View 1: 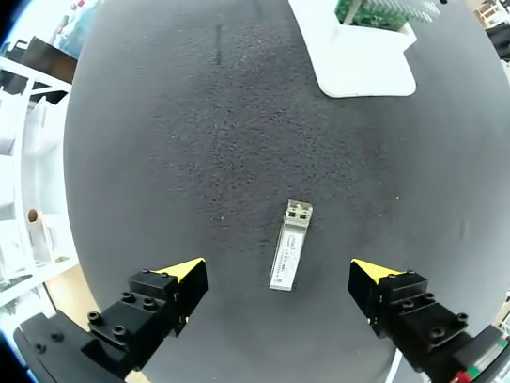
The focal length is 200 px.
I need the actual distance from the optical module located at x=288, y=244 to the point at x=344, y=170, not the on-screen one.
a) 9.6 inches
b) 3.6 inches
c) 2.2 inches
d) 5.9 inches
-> c
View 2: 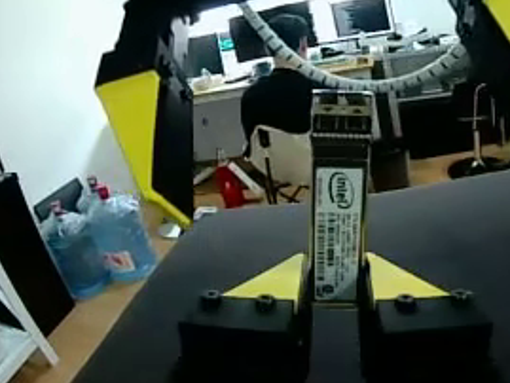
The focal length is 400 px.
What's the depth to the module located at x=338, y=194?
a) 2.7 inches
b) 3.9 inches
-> b
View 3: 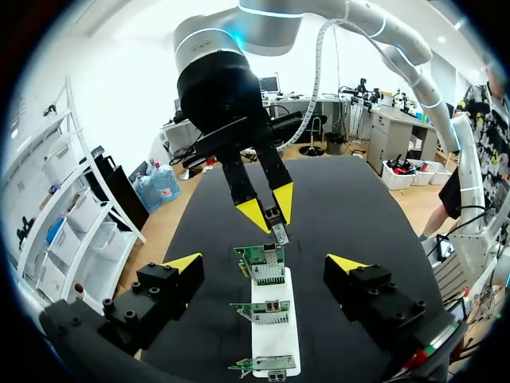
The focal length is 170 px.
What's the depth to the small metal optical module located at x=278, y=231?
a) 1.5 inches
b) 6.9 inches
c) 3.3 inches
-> b
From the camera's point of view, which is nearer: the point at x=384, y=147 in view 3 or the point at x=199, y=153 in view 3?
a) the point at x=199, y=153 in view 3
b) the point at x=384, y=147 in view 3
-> a
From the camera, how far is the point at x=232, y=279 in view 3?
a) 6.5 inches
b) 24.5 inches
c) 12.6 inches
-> c
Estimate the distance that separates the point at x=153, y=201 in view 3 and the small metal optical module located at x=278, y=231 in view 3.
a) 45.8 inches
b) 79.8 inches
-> b
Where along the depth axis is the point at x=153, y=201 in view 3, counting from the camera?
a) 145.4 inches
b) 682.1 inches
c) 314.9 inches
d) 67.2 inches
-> d
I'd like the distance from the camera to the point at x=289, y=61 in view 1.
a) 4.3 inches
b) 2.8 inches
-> a
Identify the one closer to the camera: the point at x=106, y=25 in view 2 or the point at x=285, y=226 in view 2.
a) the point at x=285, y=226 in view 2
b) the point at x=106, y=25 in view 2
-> a
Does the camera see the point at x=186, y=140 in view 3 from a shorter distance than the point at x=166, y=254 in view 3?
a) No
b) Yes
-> a
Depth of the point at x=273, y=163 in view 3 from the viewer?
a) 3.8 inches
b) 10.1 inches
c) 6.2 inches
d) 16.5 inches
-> c
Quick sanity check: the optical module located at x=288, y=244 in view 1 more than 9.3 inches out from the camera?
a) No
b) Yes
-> a
